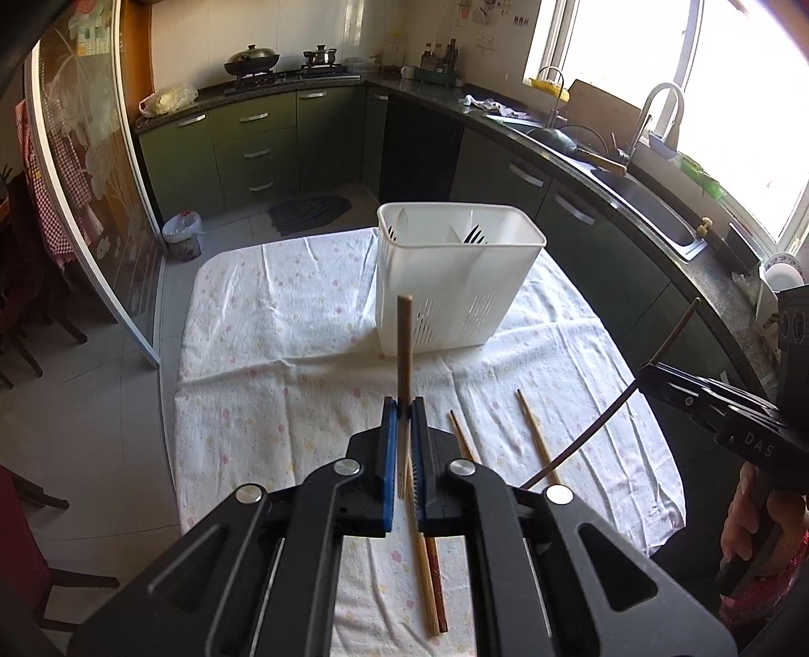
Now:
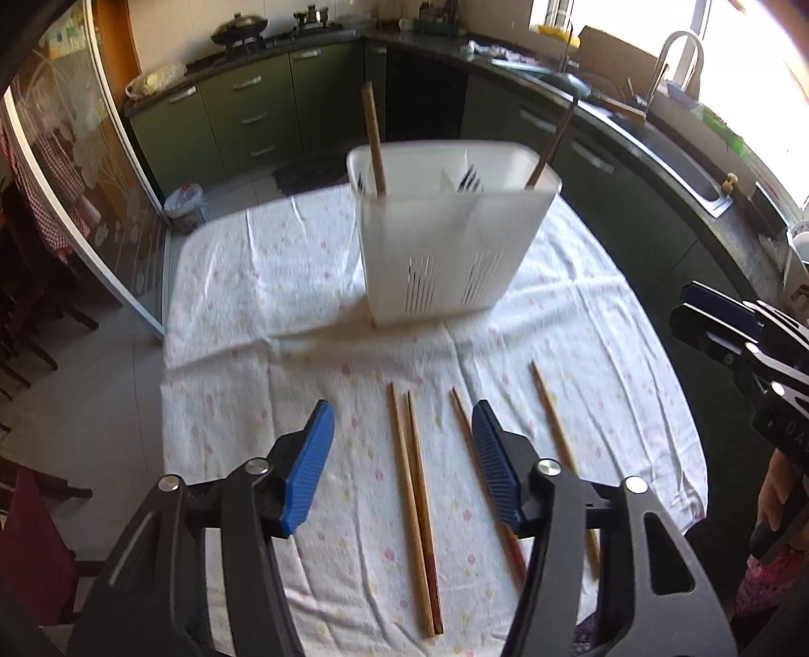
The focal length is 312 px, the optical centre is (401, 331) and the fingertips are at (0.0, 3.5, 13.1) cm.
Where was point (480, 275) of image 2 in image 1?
[476, 316]
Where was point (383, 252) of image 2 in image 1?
[401, 292]
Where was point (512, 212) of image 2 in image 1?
[505, 263]
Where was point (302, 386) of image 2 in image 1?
[317, 406]
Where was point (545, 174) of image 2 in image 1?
[534, 231]
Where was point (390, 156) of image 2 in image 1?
[411, 211]
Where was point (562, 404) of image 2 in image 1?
[544, 426]
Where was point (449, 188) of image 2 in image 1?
[456, 240]
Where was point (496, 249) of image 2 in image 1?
[490, 294]
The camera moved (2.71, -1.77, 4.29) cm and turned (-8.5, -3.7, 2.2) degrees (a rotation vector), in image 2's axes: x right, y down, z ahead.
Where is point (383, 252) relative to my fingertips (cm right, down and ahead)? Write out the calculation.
Same point in image 1: (401, 292)
Lens distortion: small
With the camera's turn undone = (401, 292) rotated by (8.5, 3.7, -2.2) degrees = (419, 243)
Shift in x = 419 - 383 = 36 px
Pixels from centre = 419 - 401 = 18 px
Depth = (focal length × move right - pixels from centre × move ahead) / shift = (312 × 2.71 - 18 × 4.29) / 36 = (845.52 - 77.22) / 36 = 768.3 / 36 = 21.3 cm
Right of the camera = (x - centre x) × depth / focal length = (383 - 401) × 21.3 / 312 = -1.2 cm
Down from the camera = (y - centre y) × depth / focal length = (252 - 331) × 21.3 / 312 = -5.4 cm
Offset = (right, down, depth) - fingertips = (-1.2, -5.4, 21.3) - (0.0, 3.5, 13.1) = (-1.2, -8.9, 8.2) cm
Would the fingertips close on that exact spot? no
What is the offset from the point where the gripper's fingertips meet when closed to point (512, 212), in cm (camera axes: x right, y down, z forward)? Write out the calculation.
Same point in image 1: (505, 263)
Lens distortion: too large to triangulate
Depth ≈ 19.2 cm
Right of the camera ≈ 7.5 cm
Down from the camera ≈ -8.1 cm
Offset = (right, down, depth) - fingertips = (7.5, -8.1, 19.2) - (0.0, 3.5, 13.1) = (7.5, -11.6, 6.1) cm
Would the fingertips close on that exact spot? no
